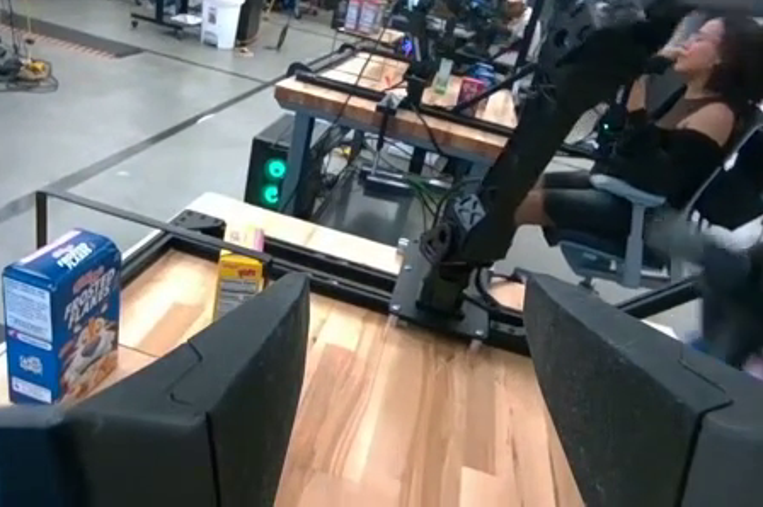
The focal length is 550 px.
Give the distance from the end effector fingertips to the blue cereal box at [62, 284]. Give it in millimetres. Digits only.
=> 345
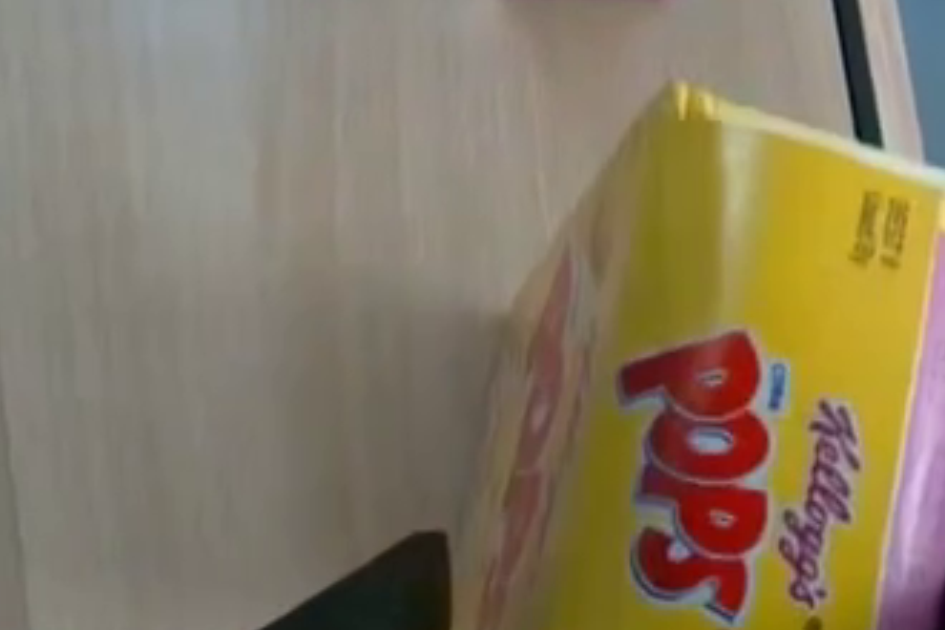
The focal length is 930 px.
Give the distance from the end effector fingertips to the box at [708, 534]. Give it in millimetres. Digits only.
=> 30
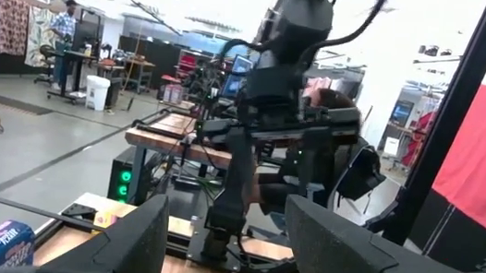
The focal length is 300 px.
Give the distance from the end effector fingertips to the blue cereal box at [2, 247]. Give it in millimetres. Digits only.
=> 373
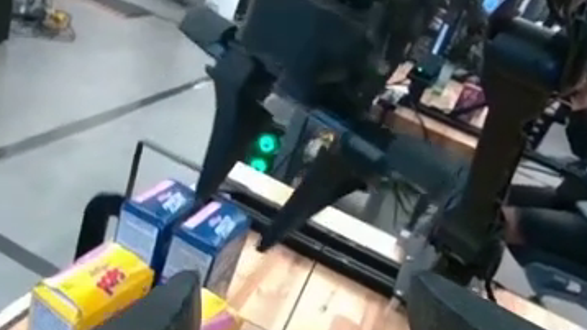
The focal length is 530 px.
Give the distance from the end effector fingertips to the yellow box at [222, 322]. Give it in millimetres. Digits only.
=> 249
